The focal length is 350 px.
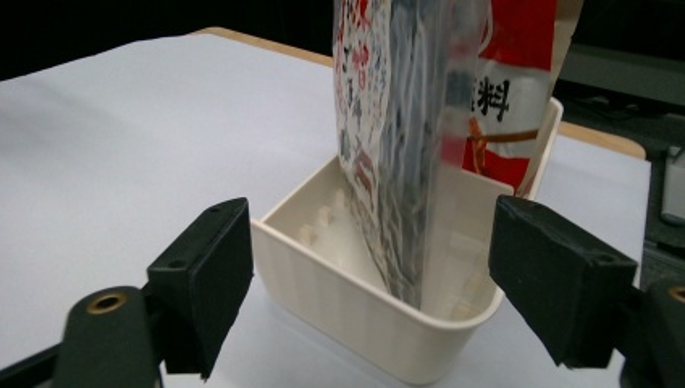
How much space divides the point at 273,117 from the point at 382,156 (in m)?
0.294

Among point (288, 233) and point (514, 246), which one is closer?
point (514, 246)

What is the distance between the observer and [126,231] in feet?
0.956

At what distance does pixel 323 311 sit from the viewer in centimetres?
19.6

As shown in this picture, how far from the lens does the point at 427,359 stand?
0.552 feet

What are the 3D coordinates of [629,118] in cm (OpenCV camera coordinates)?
(142.5, -37.2, 172.9)

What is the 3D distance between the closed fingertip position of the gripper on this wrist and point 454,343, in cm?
8.1

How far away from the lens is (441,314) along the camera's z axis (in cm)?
23.4

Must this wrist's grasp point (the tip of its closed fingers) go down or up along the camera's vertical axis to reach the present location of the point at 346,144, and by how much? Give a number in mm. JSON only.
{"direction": "up", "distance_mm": 39}

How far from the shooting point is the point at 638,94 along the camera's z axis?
1416 millimetres

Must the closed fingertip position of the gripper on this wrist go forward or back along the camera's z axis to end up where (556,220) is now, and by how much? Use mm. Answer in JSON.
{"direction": "back", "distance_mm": 30}

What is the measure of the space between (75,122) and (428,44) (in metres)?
0.461

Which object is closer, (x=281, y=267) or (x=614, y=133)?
(x=281, y=267)

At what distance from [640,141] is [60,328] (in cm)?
207.0

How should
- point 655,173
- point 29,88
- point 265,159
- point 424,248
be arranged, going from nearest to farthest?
1. point 424,248
2. point 265,159
3. point 29,88
4. point 655,173

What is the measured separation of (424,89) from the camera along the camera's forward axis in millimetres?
128

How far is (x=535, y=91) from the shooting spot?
20.3 cm

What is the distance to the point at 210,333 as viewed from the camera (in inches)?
2.80

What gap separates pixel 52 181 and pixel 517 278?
1.347ft

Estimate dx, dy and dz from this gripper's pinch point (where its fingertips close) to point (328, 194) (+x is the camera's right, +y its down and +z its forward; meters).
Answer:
(-0.020, -0.006, 0.174)

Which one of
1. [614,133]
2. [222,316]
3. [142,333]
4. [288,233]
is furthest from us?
[614,133]

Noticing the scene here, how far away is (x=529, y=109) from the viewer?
209mm

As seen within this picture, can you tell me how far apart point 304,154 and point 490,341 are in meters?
0.243

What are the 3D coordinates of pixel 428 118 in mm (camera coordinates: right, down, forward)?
(32, -28, 131)

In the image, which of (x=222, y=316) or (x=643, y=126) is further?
(x=643, y=126)

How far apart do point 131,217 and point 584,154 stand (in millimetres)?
460

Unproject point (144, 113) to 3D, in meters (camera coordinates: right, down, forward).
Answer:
(-0.246, -0.099, 0.435)
